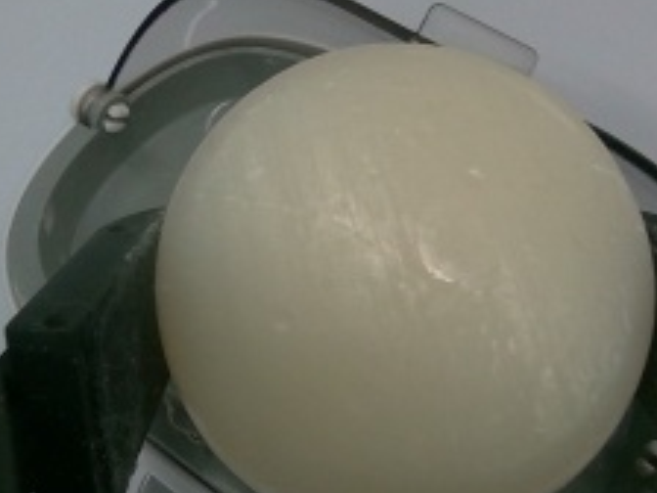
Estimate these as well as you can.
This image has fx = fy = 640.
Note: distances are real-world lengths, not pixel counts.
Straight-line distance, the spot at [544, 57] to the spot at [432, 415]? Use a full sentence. The straight-line distance between the spot at [544, 57] and the spot at [432, 415] is 13.0 centimetres.
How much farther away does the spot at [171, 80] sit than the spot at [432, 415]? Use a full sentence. Taking the spot at [432, 415] as the reference, the spot at [171, 80] is farther away by 5.5 centimetres.
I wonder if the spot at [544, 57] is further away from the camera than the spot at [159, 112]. Yes
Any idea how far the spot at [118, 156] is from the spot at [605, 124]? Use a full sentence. The distance separating the spot at [118, 156] and the spot at [605, 124] is roughly 12.2 centimetres.
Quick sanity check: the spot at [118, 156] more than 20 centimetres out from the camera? No
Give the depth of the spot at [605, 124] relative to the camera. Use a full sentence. The camera depth at the spot at [605, 124] is 16.4 centimetres.
